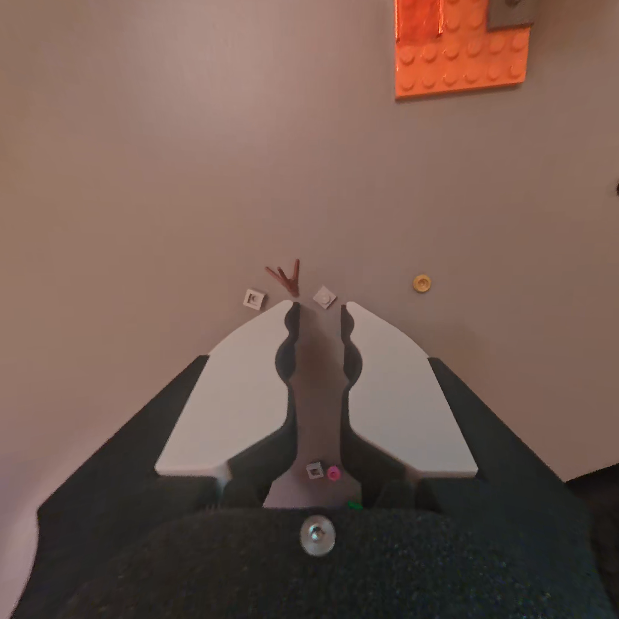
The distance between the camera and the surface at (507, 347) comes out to 14.6 centimeters.
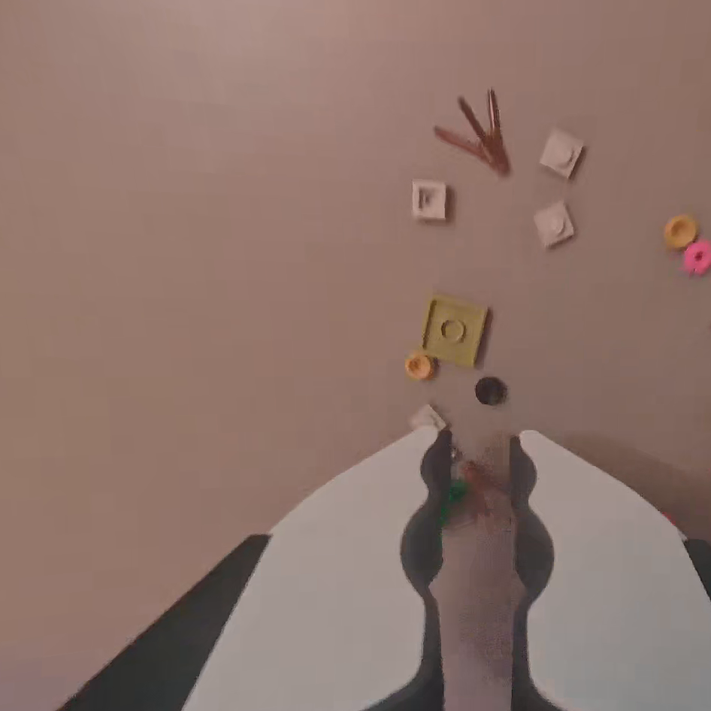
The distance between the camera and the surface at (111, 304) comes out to 19.0 centimeters.
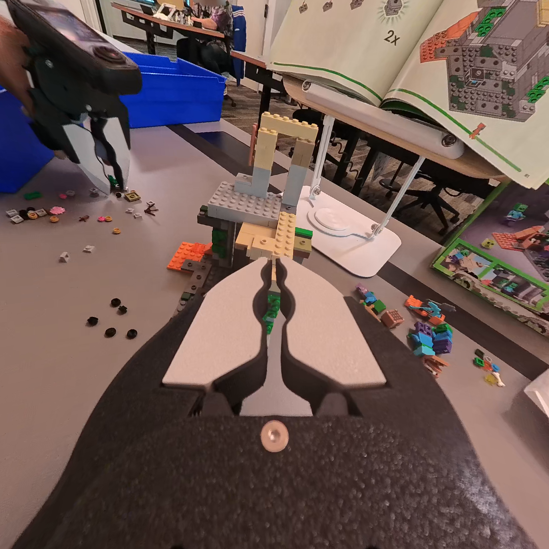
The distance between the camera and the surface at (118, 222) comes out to 30.7 centimeters.
